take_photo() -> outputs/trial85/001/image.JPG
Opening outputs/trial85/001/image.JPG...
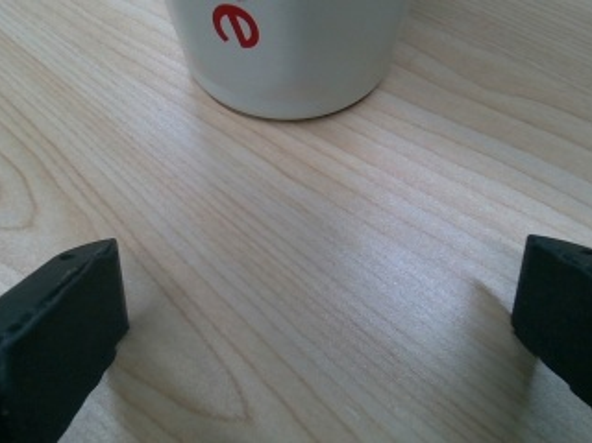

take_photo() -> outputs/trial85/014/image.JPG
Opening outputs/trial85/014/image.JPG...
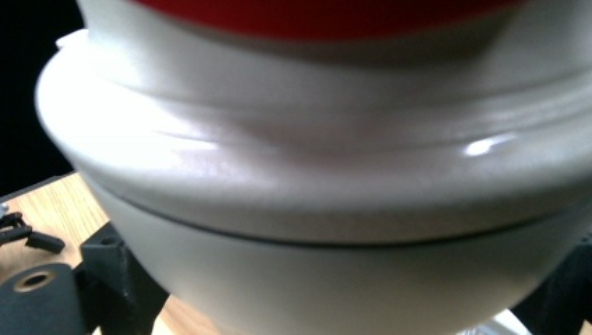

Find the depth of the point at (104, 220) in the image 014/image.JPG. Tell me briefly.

Estimated at 454 mm.

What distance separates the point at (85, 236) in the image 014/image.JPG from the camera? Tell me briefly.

433 mm, roughly.

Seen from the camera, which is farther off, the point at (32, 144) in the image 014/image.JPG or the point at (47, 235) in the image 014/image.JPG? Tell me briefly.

Probably the point at (32, 144) in the image 014/image.JPG.

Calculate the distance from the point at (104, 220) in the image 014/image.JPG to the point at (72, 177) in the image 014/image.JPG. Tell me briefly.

Just about 143 mm.

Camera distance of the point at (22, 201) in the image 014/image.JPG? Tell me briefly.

Maybe 484 mm.

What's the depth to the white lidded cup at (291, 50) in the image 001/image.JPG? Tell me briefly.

I'd say 95 mm.

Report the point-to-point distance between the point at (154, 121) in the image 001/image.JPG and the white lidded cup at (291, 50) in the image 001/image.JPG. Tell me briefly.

Approximately 49 mm.

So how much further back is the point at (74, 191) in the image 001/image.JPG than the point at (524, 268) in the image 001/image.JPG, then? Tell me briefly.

Around 28 mm, I think.

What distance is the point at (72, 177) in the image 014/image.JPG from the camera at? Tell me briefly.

The point at (72, 177) in the image 014/image.JPG sits about 529 mm away.

